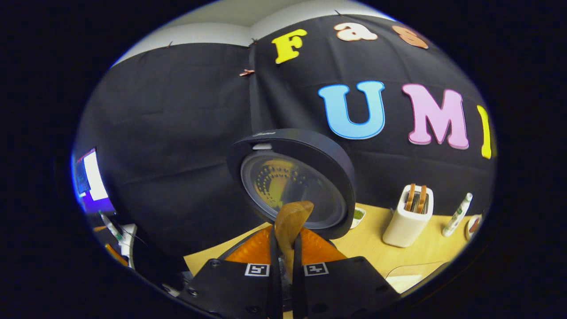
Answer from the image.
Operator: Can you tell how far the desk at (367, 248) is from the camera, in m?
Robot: ~0.313 meters.
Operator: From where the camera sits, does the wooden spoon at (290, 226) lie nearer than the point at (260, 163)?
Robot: Yes.
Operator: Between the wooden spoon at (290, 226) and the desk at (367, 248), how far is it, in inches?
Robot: ~16.1 inches.
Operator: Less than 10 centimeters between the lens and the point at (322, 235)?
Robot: No.
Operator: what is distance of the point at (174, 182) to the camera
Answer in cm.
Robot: ~69.0 centimeters.
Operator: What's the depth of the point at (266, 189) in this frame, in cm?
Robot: ~21.4 centimeters.
